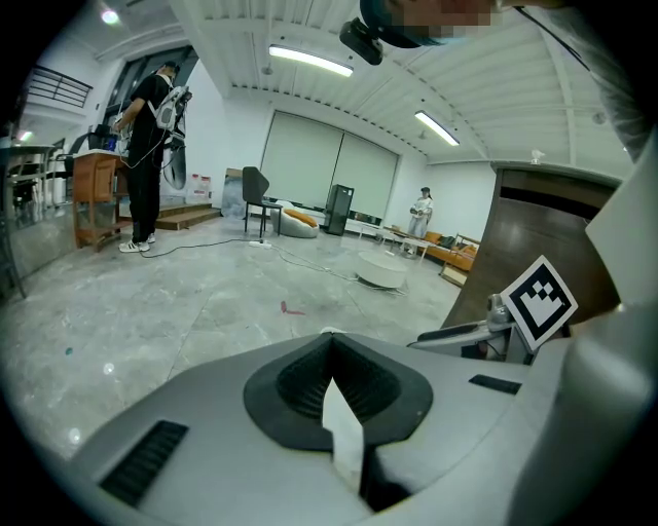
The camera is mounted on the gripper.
**whats closer to the camera the spot at pixel <281, 231> or the spot at pixel <394, 306>**
the spot at pixel <394, 306>

**how far between the spot at pixel <287, 229> and the spot at pixel <313, 226>
A rough figure will do. Say it as you would aloud.**
forty-three centimetres

**Distance of the spot at pixel <287, 229> from the lens? A rough figure will do. Say it as you would aloud.**
two hundred twenty-seven centimetres

**Estimate depth: the spot at pixel <357, 134>. A rough figure will do. Say it as you would aloud.**
three hundred twenty-six centimetres

**Distance of the spot at pixel <254, 148> from the lens? A rough figure will do. Say it as you would aloud.**
two hundred eighty-five centimetres

**Distance of the spot at pixel <263, 310> from the lens? A rough figure will do. Say it as you would aloud.**
sixty-seven centimetres

**Is the spot at pixel <313, 226> less than 410 centimetres out from the lens? Write 1 for yes and 0 for no.**
1

